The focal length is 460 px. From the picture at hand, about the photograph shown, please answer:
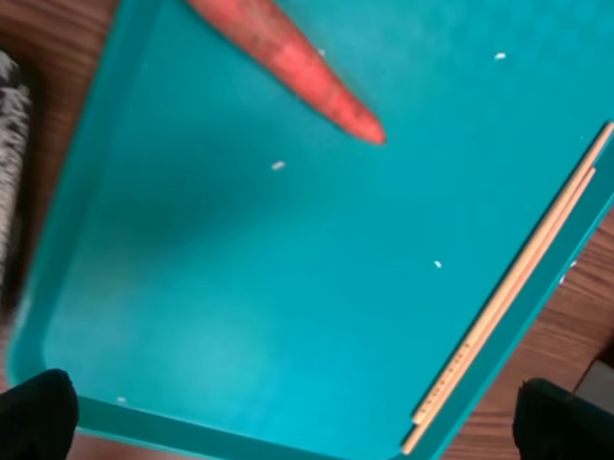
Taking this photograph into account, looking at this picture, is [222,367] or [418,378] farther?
[418,378]

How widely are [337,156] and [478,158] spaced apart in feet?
0.288

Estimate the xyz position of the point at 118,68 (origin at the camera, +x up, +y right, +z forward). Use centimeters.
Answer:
(7.7, -9.1, 21.9)

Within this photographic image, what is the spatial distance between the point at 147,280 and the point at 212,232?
0.160ft

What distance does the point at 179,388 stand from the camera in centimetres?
30.0

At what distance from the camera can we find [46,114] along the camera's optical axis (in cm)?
23.1

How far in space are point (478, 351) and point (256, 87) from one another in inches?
9.38

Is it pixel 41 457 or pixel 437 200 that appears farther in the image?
pixel 437 200

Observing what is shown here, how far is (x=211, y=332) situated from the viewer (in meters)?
0.289

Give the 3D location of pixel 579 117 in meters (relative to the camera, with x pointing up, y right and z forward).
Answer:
(0.069, 0.166, 0.284)

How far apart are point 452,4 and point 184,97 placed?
150mm

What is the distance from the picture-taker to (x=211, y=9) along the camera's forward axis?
0.670ft

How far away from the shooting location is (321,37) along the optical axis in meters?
0.240

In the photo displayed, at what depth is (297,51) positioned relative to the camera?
218mm

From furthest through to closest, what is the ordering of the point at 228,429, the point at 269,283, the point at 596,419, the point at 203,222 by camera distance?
the point at 228,429, the point at 269,283, the point at 203,222, the point at 596,419

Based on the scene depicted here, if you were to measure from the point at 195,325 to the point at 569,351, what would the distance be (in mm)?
282

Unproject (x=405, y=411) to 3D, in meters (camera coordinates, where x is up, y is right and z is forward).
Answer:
(-0.135, 0.073, 0.344)

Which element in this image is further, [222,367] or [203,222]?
[222,367]

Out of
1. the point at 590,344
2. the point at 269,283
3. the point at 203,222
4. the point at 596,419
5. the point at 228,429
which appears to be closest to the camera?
the point at 596,419

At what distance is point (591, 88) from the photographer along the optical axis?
0.279m

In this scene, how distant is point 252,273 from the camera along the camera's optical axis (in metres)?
0.280

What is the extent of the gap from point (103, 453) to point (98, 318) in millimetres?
108

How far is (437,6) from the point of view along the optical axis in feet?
0.804
